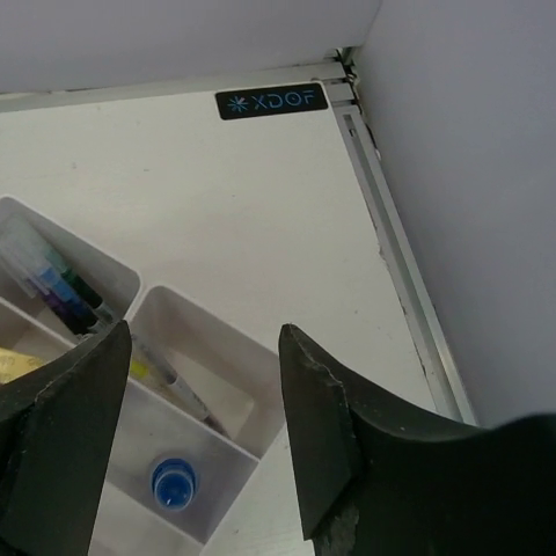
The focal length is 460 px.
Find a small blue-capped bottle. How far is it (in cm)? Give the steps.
Pixel: (174, 483)
Edge pixels: (174, 458), (174, 511)
Apparent span = 511 - 458 = 53 px
Physical span ≈ 2.5 cm
Depth = focal length * physical span / apparent span = 460 * 2.5 / 53 = 21.7 cm
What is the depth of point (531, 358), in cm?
32.9
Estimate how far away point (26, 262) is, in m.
0.258
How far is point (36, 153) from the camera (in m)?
0.404
